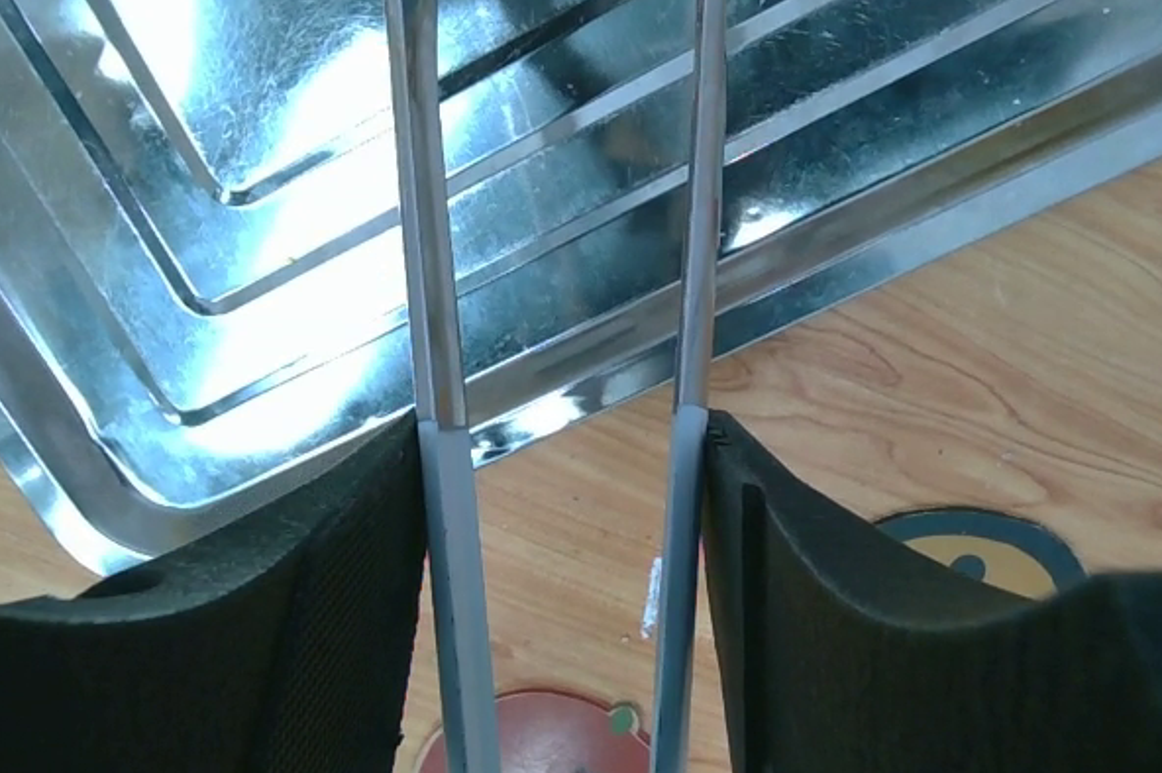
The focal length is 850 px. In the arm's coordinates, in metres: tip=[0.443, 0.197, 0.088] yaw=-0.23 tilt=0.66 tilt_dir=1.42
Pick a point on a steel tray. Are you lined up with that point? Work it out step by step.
Steel tray: pixel (89, 136)
Where the gripper would land, going straight down: (596, 342)
Gap right in the image ≈ -0.128 m
Gap up in the image ≈ 0.051 m
Image right, in the arm's axes = (cos(yaw), sin(yaw)) = (cos(-0.23), sin(-0.23)) = (0.974, -0.228)
Image up, in the arm's axes = (-sin(yaw), cos(yaw)) = (0.228, 0.974)
Move = gap right · image right + gap up · image up = -0.128 · (0.974, -0.228) + 0.051 · (0.228, 0.974) = (-0.113, 0.079) m
Target = tip + move = (0.443, 0.197) + (-0.113, 0.079) = (0.330, 0.276) m
Distance to move = √((-0.113)² + 0.079²) = 0.138 m
Lined up (within 0.02 m)? 0.138 ≥ 0.02, so no
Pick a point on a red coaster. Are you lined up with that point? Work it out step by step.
Red coaster: pixel (568, 736)
Where the gripper would land, going straight down: (596, 342)
Gap right in the image ≈ -0.009 m
Gap up in the image ≈ -0.121 m
Image right, in the arm's axes = (cos(yaw), sin(yaw)) = (cos(-0.23), sin(-0.23)) = (0.974, -0.228)
Image up, in the arm's axes = (-sin(yaw), cos(yaw)) = (0.228, 0.974)
Move = gap right · image right + gap up · image up = -0.009 · (0.974, -0.228) + (-0.121) · (0.228, 0.974) = (-0.036, -0.116) m
Target = tip + move = (0.443, 0.197) + (-0.036, -0.116) = (0.407, 0.081) m
Distance to move = √((-0.036)² + (-0.116)²) = 0.121 m
Lined up (within 0.02 m)? 0.121 ≥ 0.02, so no
